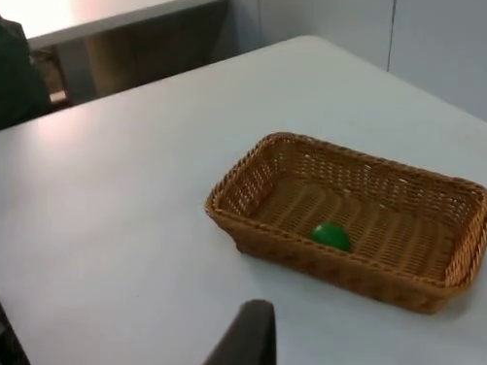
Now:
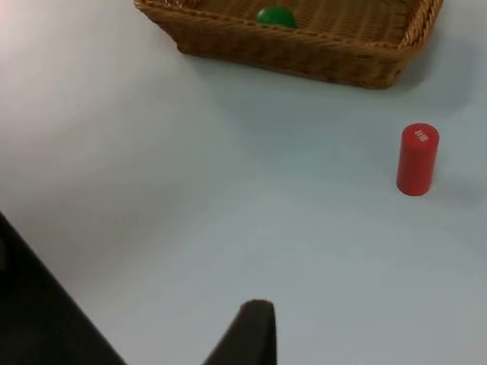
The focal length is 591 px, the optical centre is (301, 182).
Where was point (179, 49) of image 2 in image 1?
[238, 248]
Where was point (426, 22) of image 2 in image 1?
[473, 261]
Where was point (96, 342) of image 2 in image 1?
out of view
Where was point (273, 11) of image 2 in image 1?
[329, 227]
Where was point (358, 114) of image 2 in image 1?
[401, 339]
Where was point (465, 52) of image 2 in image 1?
out of view
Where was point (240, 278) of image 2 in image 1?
out of view
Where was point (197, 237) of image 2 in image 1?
out of view
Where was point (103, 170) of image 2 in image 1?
out of view
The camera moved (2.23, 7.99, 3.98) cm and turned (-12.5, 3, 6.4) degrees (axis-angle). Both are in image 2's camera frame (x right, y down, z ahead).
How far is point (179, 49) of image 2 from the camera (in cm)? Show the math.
Match in image 1: (238, 248)
Lens distortion: small
With the camera's turn undone = (238, 248) rotated by (12.5, -3, -6.4) degrees = (207, 127)
Parallax in y = 127 - 49 = 78 px
Pixels from centre = 127 - 182 = -55 px
Depth = (focal length * move down - pixels from centre * move ahead) / parallax = (591 * 7.99 - (-55) * 3.98) / 78 = (4722.09 - (-218.9)) / 78 = 4940.99 / 78 = 63.3 cm
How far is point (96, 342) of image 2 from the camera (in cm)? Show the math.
Match in image 1: out of view, so can't triangulate
Depth by eye ~ 46.0 cm
